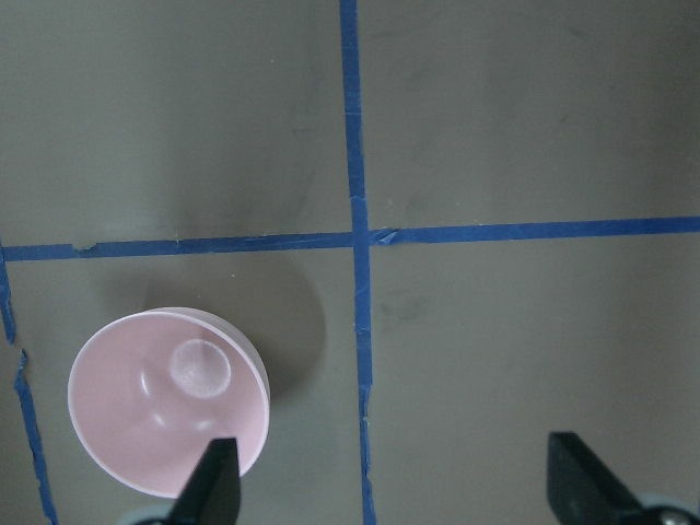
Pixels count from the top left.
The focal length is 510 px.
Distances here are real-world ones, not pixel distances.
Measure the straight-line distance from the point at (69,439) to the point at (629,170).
About 41.4 cm.
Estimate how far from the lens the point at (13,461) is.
About 37.0 cm.
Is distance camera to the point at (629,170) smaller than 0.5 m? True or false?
True.
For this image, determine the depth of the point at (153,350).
About 34.4 cm.
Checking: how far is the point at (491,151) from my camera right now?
About 30.0 cm.
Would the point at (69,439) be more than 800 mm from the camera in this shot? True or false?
False.
